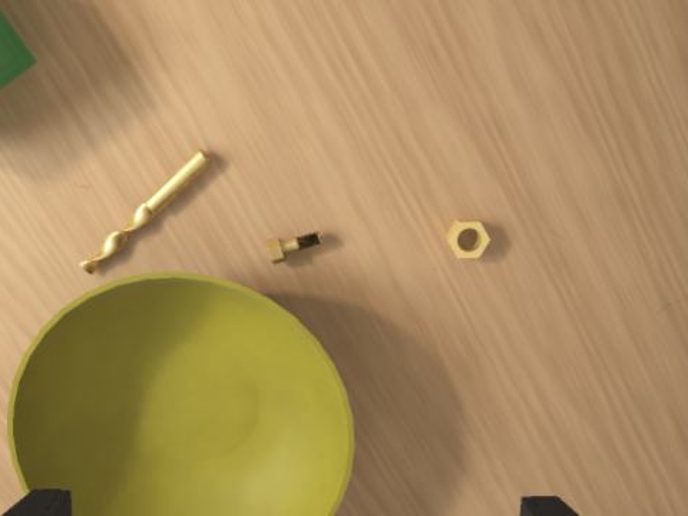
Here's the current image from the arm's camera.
Query: From where this photo was taken, how far away is point x=379, y=380 (m)? Just the number.
Result: 0.388
Query: How much distance lies between the nut at x=479, y=244 and the bolt at x=290, y=245, point to point (m)? Just the number.
Result: 0.102
Query: Camera distance of the bolt at x=290, y=245 (m)? Just the number.
Result: 0.360
